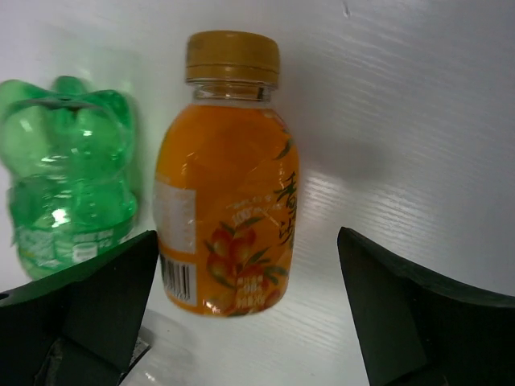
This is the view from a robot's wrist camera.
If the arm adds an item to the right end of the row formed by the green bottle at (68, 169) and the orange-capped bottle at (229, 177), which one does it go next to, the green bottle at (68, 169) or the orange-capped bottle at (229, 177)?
the orange-capped bottle

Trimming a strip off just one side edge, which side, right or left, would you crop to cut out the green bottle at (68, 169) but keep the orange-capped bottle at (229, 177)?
left

